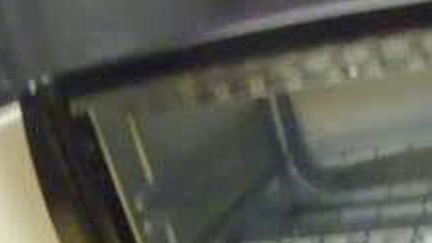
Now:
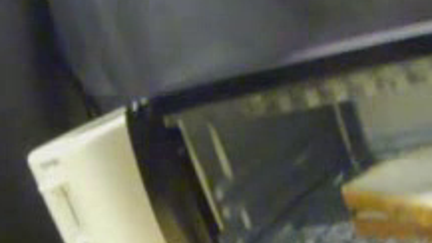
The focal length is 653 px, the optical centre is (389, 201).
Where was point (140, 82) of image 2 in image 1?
[40, 71]
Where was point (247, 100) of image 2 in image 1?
[175, 85]
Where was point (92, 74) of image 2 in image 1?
out of view
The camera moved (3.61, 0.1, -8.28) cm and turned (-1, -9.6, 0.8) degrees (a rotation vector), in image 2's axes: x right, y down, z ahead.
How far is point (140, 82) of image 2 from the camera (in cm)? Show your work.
In image 1: (40, 71)
Lens distortion: too large to triangulate
Depth ≈ 101.3 cm
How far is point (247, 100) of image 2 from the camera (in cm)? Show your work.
In image 1: (175, 85)
Lens distortion: too large to triangulate
Depth ≈ 34.3 cm
